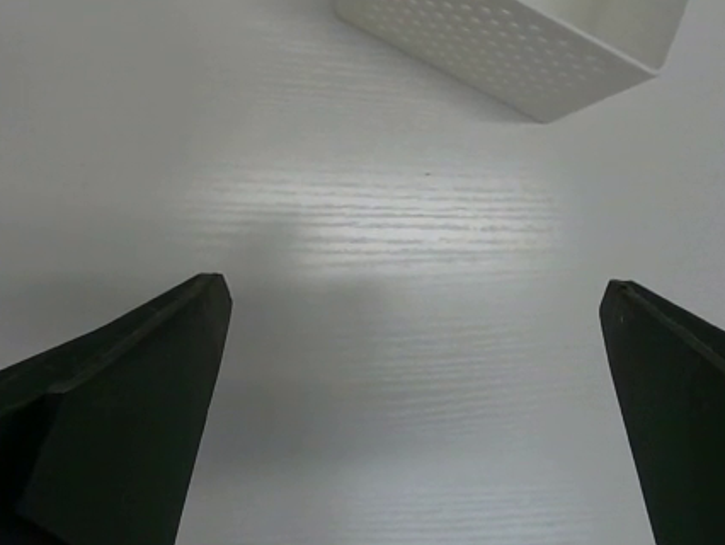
Is the gripper going to be short of the white perforated tray near column 547, row 38 even after moving 61 mm in the direction it points? (Y/N)
Y
Which way should I jog the tool to line it up with the white perforated tray near column 547, row 38, left or right?
Hmm, right.
